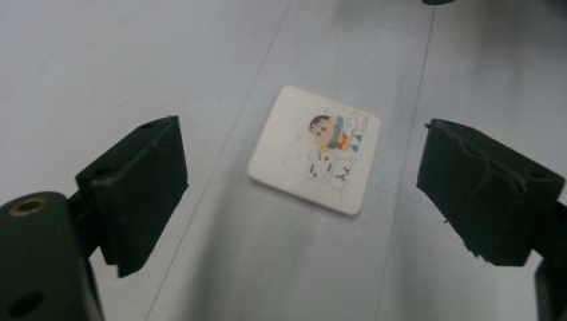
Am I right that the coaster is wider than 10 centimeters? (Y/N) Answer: N
